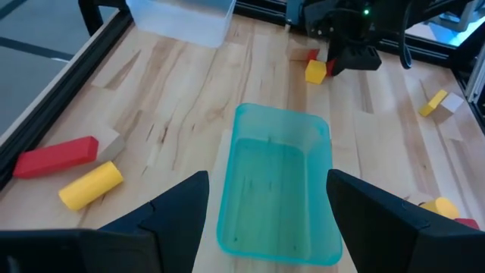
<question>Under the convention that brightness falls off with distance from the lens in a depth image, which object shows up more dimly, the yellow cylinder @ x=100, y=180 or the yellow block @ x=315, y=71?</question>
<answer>The yellow block</answer>
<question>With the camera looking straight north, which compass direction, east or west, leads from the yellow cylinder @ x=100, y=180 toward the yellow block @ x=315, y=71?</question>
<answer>East</answer>
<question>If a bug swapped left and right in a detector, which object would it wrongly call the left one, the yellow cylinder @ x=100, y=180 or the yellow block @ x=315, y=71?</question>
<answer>The yellow block</answer>
